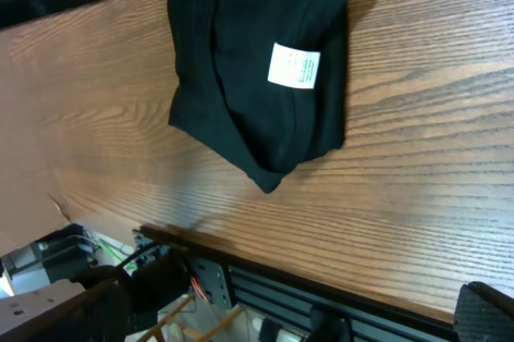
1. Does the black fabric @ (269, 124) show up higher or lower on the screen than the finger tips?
Higher.
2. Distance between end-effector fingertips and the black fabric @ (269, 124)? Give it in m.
Approx. 0.241 meters.
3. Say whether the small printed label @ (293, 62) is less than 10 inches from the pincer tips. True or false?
True.
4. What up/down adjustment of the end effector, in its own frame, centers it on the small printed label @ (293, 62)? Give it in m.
0.038 meters up.
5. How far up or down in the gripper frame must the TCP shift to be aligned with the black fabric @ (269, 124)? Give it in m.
0.025 meters down.
